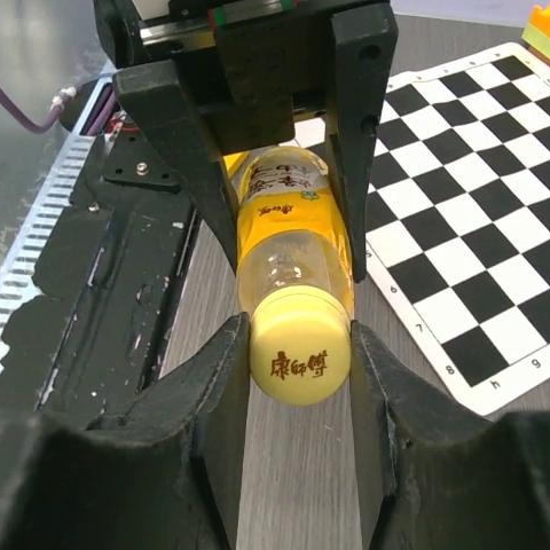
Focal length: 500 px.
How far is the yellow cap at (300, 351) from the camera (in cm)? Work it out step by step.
Actual span ≈ 3.5 cm
Edge pixels: (300, 285), (300, 405)
Apparent span = 405 − 285 = 120 px
Distance from the camera = focal length × actual span ÷ apparent span = 500 × 3.5 ÷ 120 = 14.6 cm
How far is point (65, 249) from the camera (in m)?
0.38
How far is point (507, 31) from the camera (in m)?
0.59
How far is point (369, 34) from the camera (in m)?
0.16
